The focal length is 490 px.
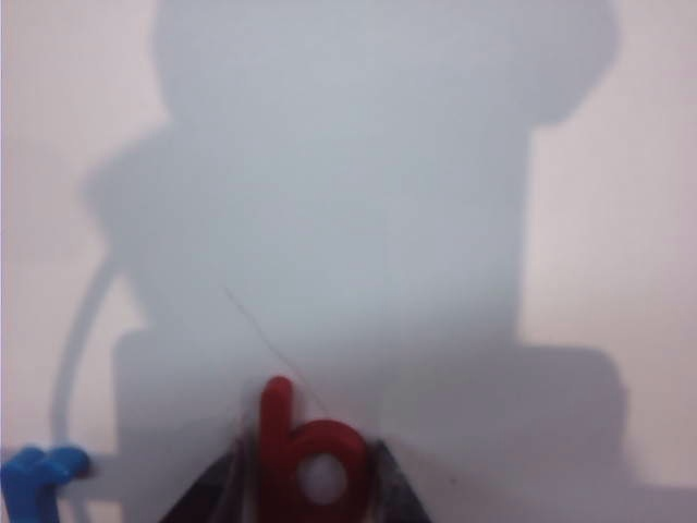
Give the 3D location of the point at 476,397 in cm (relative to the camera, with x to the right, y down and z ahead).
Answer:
(2.3, 2.5, 9.2)

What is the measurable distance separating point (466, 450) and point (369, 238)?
0.045m

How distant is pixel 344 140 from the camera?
0.085 m

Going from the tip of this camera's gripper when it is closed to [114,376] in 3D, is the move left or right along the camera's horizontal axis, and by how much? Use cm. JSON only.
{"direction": "left", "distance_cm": 3.8}

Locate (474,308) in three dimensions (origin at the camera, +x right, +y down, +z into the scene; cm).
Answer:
(2.1, 0.9, 8.9)

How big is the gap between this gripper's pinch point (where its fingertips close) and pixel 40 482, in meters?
0.052

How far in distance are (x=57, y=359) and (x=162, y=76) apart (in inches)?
2.27

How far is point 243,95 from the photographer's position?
3.34 inches

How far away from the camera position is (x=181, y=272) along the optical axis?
92 mm

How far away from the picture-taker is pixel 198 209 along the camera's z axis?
8.9cm

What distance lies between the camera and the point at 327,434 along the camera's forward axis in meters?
0.090

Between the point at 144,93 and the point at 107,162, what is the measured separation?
1.4cm

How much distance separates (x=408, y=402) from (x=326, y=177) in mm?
44

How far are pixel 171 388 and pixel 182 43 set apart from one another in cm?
6.3

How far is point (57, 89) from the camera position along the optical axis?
87 mm

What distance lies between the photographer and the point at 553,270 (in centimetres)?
8.7

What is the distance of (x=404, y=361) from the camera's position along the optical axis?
9.2 cm

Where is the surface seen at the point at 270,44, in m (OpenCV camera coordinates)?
(-0.014, -0.036, 0.083)

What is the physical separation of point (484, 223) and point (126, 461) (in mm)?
84

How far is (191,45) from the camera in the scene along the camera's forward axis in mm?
84

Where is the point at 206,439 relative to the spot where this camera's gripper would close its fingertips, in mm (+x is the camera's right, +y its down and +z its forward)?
(-20, -2, 2)
